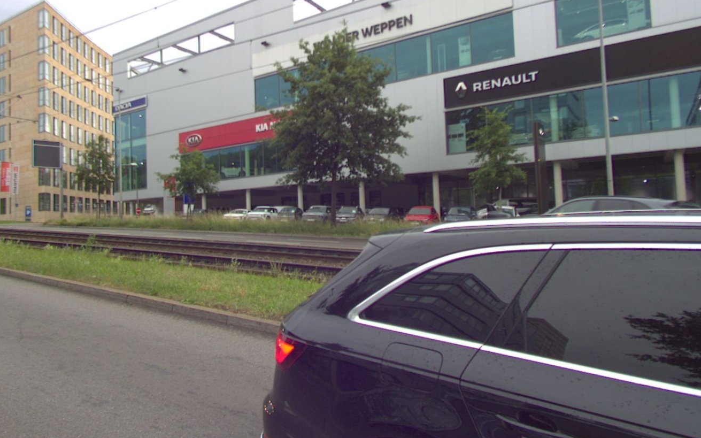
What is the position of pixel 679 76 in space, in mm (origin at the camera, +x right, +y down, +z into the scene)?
(17335, -7401, 30138)

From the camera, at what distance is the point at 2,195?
233 ft

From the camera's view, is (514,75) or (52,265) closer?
(52,265)

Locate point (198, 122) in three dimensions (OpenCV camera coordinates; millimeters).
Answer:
(-14991, -9207, 50871)

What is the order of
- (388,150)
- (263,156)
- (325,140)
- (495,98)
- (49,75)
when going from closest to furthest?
(325,140), (388,150), (495,98), (263,156), (49,75)

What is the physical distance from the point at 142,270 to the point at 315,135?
23797 mm

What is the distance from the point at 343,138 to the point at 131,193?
122 feet

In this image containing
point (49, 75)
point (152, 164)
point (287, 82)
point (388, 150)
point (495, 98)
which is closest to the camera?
point (287, 82)

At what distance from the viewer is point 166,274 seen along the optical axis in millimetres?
9625

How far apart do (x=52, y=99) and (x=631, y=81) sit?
221 feet

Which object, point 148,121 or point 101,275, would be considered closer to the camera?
point 101,275

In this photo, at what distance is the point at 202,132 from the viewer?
5007cm

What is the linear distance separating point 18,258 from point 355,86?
60.9 ft

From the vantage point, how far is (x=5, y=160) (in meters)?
70.6

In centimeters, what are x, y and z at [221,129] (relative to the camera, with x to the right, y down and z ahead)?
(-1211, -813, 4862)

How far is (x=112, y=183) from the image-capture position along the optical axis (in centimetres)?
4429

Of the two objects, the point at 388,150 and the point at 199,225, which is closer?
the point at 388,150

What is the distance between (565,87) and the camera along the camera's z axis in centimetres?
3292

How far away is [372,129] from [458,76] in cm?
1120

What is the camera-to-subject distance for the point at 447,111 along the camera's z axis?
37.0 meters

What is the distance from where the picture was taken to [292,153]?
30.3m

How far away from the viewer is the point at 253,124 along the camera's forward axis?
152ft

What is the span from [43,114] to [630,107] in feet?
217
